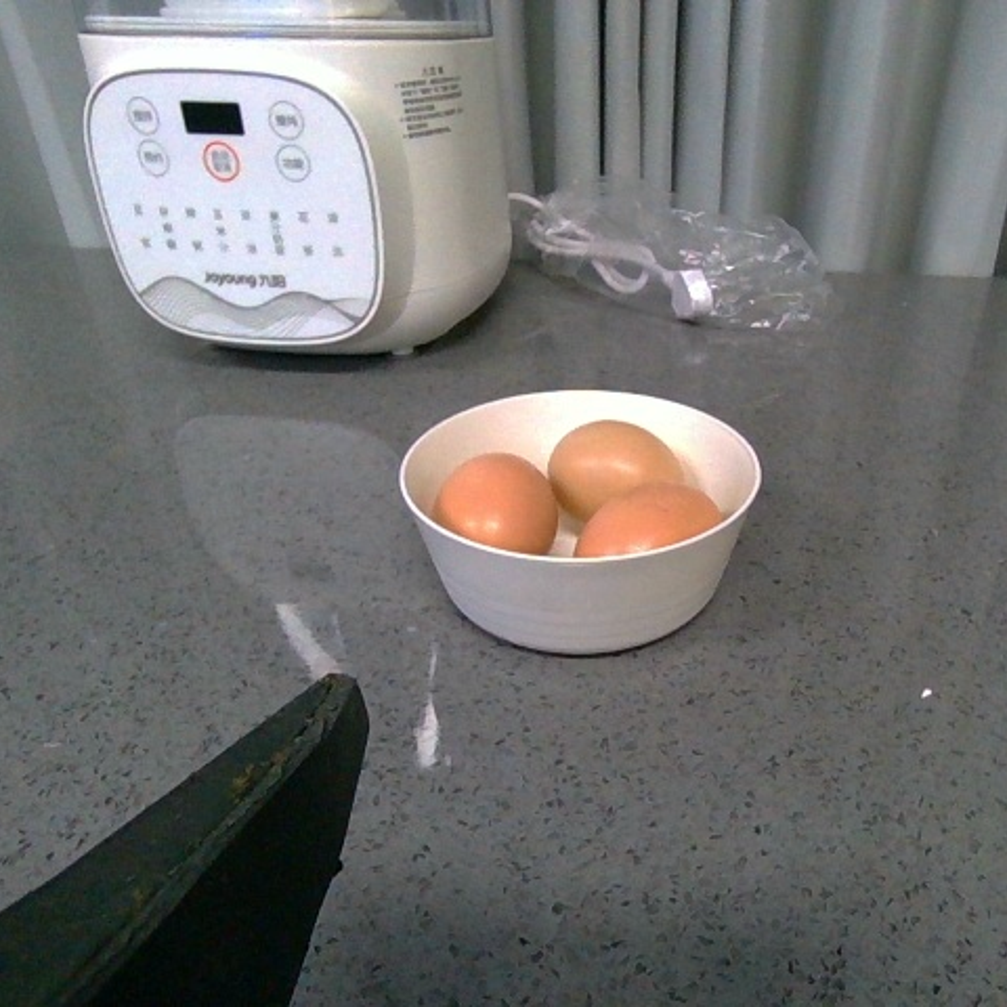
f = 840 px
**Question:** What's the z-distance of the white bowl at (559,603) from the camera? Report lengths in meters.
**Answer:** 0.242 m

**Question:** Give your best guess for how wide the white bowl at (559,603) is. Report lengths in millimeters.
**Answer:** 96 mm

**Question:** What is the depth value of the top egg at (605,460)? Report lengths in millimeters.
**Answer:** 293 mm

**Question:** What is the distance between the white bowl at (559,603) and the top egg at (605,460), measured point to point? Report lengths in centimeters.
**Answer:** 6.9 cm

